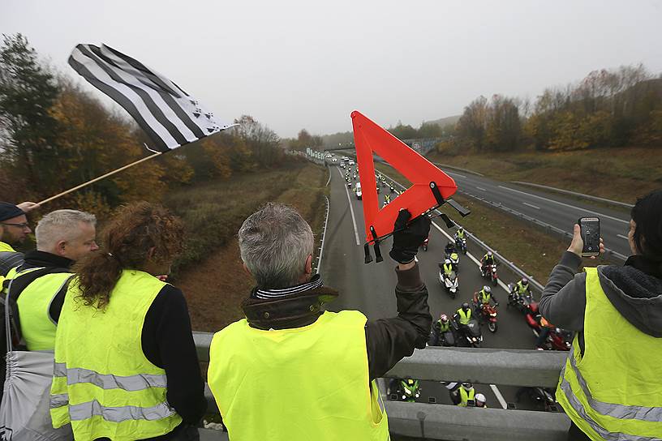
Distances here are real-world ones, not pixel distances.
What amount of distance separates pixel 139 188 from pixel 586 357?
24265mm

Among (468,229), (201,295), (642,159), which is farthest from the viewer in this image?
(642,159)

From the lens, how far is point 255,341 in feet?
3.96

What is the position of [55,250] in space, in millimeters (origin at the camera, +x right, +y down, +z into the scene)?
(-2105, 226, 2324)

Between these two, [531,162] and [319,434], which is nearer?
[319,434]

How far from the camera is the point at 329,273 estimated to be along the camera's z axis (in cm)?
1792

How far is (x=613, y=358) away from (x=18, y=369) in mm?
3559

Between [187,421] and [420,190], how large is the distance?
2.07m

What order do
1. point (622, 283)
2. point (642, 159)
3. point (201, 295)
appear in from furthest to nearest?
point (642, 159), point (201, 295), point (622, 283)

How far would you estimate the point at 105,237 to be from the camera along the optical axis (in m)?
1.92

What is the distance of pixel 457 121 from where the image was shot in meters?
12.6

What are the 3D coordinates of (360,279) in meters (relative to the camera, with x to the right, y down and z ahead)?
(1.66, 3.29, 17.00)

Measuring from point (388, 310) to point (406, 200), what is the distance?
1283 centimetres

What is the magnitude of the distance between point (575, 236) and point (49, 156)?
815 inches

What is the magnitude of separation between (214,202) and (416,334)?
2722cm

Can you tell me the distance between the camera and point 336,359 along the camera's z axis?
118 centimetres

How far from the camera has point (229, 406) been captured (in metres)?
1.28

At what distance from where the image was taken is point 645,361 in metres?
1.48

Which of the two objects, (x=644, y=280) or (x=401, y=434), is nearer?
(x=644, y=280)

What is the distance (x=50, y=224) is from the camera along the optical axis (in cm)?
234

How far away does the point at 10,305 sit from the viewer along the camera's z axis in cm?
206

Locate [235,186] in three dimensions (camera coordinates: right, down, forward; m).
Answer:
(-11.68, -4.12, 37.25)

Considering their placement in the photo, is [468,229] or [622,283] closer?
[622,283]
